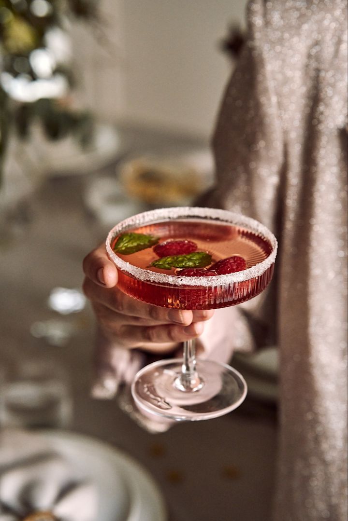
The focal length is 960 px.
<question>Which would measure longer end to end, the sugared rim or the raspberry at (x=175, y=248)?</question>
<answer>the sugared rim</answer>
